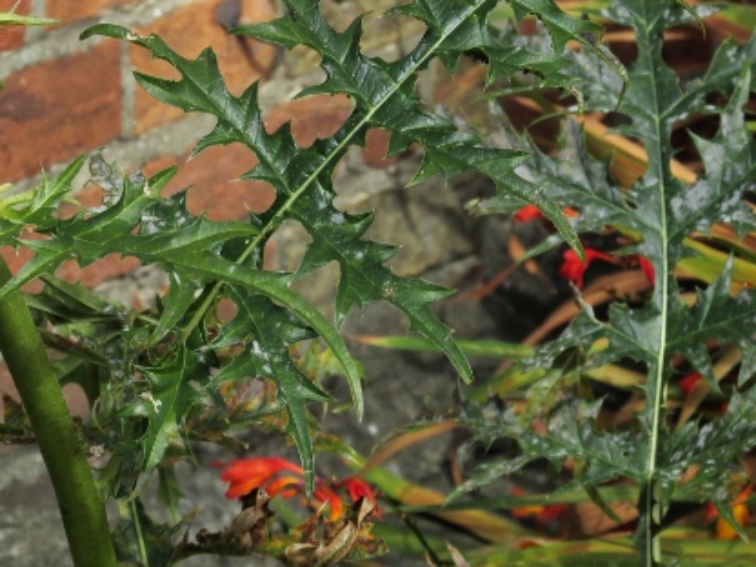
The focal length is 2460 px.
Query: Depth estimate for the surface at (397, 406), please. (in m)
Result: 1.663 m
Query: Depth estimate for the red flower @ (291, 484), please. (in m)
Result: 1.379 m
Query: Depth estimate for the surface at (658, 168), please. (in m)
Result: 1.207 m
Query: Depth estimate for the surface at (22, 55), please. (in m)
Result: 1.532 m
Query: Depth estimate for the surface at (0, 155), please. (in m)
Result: 1.549 m
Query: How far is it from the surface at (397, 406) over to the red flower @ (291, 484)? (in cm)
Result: 29.5 cm
